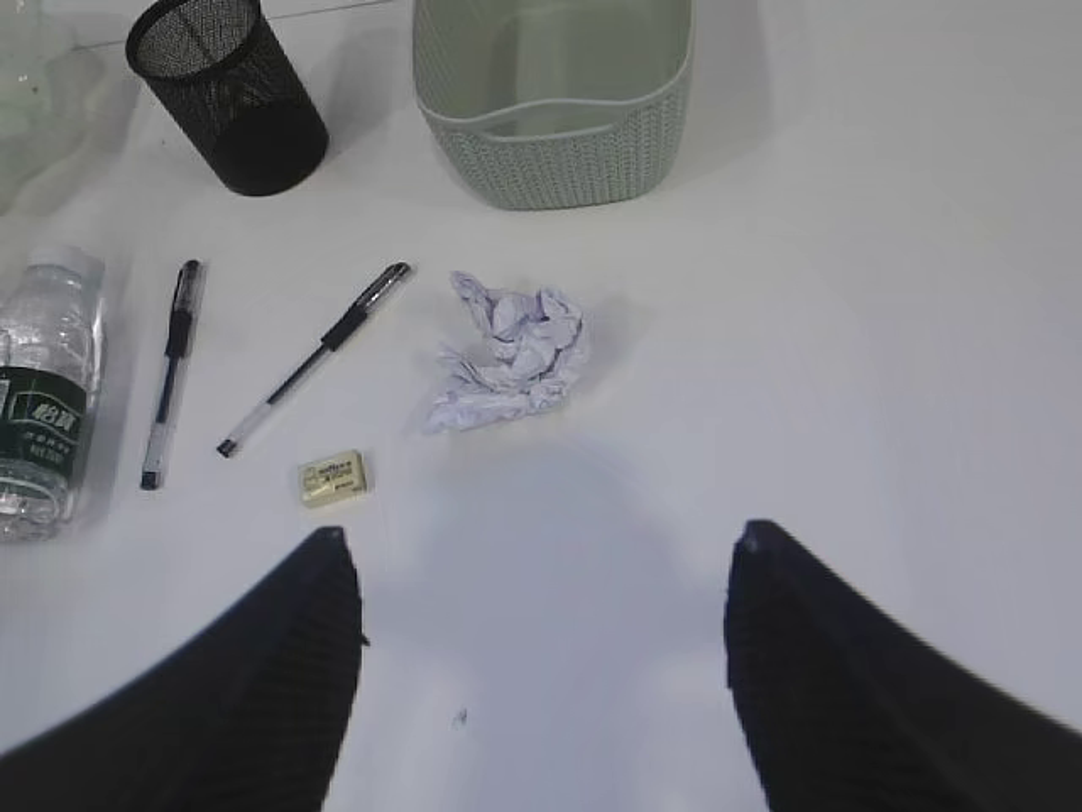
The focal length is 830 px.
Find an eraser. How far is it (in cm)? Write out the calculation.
Location: (332, 477)
Edge pixels: (300, 488), (363, 470)
Span in pixels = sqrt((363 - 300)**2 + (488 - 470)**2) = 66 px
Actual span ~ 3.4 cm
Depth = focal length * actual span / span in pixels = 830 * 3.4 / 66 = 42.8 cm
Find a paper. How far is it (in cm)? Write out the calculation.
Location: (518, 356)
Edge pixels: (444, 351), (577, 376)
Span in pixels = sqrt((577 - 444)**2 + (376 - 351)**2) = 135 px
Actual span ~ 7.4 cm
Depth = focal length * actual span / span in pixels = 830 * 7.4 / 135 = 45.5 cm
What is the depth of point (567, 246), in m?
0.491
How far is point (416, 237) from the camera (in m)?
0.514
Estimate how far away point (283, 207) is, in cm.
54.6
